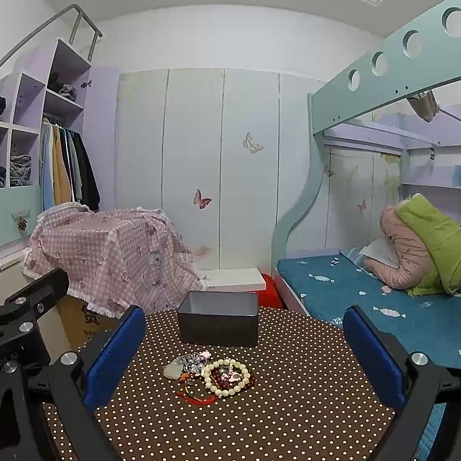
distance camera the open grey box near (219,323)
Answer in cm. Answer in a sentence.
Answer: The open grey box near (219,323) sits about 40.4 centimetres away.
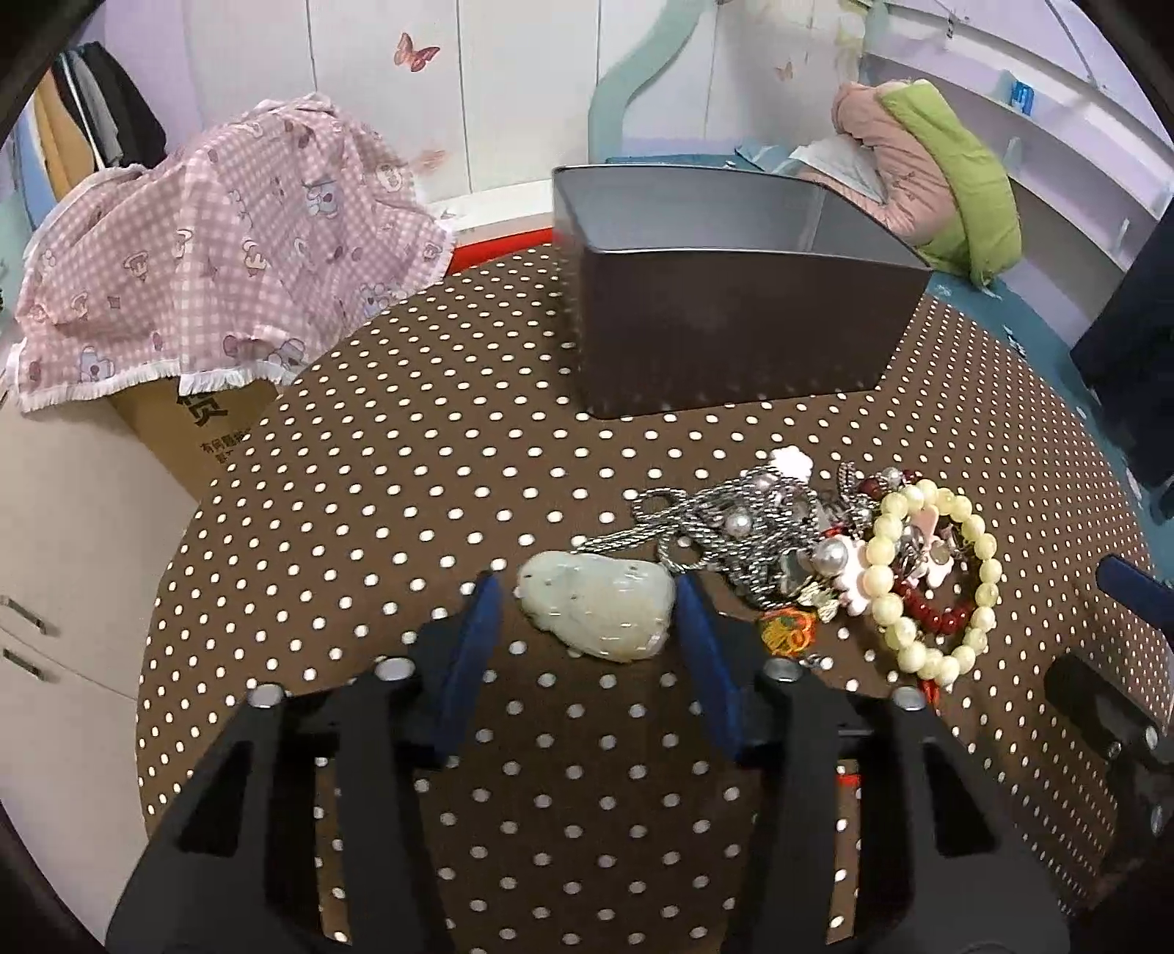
distance camera the pale green stone pendant near (599,606)
Answer in cm. Answer in a sentence.
Answer: The pale green stone pendant near (599,606) sits about 11.2 centimetres away.
